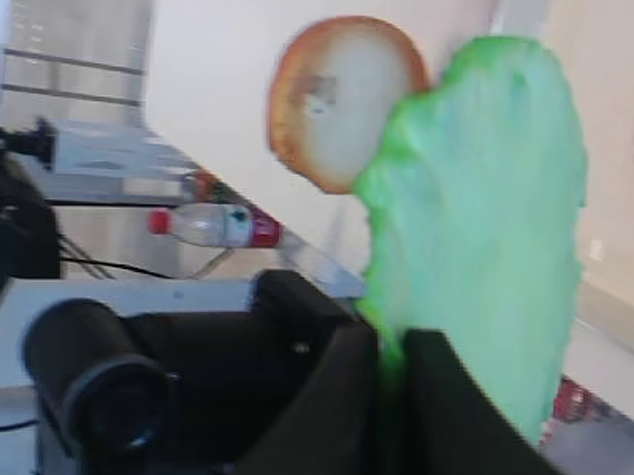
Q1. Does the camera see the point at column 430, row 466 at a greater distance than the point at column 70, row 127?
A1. no

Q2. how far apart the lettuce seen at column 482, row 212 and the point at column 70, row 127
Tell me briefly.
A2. 1184 mm

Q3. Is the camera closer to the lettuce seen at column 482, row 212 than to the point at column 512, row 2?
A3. yes

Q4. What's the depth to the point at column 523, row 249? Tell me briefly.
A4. 143 mm or so.

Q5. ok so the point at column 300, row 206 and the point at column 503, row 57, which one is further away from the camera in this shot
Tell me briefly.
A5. I'd go with the point at column 300, row 206.

